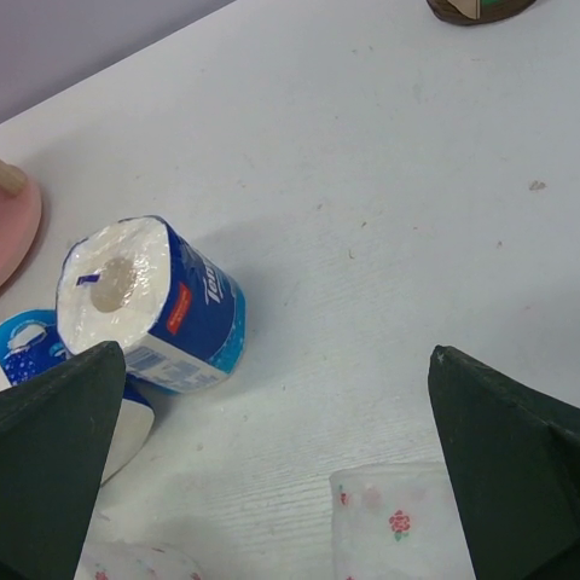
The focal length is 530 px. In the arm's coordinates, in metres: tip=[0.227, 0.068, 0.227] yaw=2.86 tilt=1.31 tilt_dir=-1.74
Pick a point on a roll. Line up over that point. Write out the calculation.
Roll: pixel (148, 296)
Spot straight below the gripper: (416, 448)
Gap right in the picture ~ -0.146 m
Gap up in the picture ~ 0.091 m
Picture right, in the arm's axes = (cos(yaw), sin(yaw)) = (cos(2.86), sin(2.86)) = (-0.961, 0.278)
Picture up, in the arm's axes = (-sin(yaw), cos(yaw)) = (-0.278, -0.961)
Move = gap right * picture right + gap up * picture up = -0.146 * (-0.961, 0.278) + 0.091 * (-0.278, -0.961) = (0.115, -0.128) m
New position = tip + move = (0.227, 0.068) + (0.115, -0.128) = (0.342, -0.060) m
Distance to move = sqrt(0.115**2 + (-0.128)**2) = 0.172 m
Already lined up (within 0.02 m)? 0.172 >= 0.02, so no
